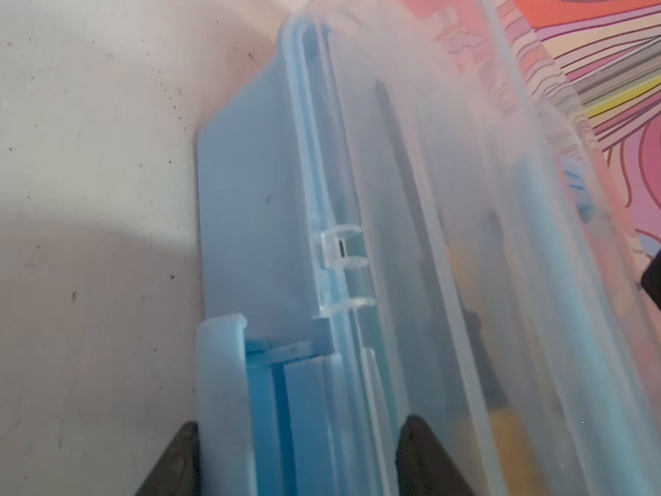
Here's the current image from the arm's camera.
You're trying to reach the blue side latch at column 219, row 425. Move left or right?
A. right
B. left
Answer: B.
